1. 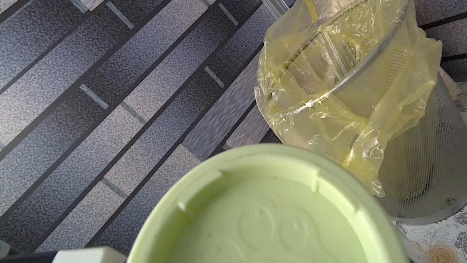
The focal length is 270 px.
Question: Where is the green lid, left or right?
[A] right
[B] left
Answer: A

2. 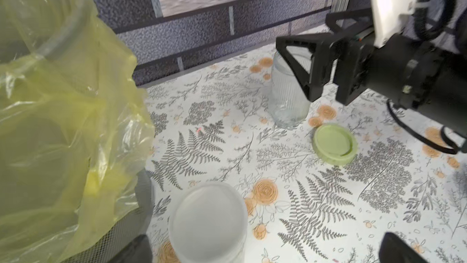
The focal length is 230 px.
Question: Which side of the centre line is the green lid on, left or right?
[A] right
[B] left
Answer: A

